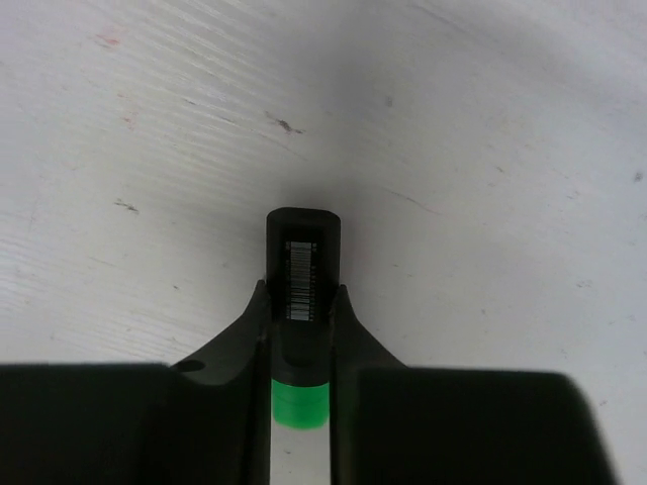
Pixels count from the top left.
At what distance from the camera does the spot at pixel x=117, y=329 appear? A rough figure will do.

around 17 centimeters

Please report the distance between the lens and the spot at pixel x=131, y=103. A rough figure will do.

around 11 centimeters

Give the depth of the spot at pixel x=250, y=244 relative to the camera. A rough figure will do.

around 14 centimeters

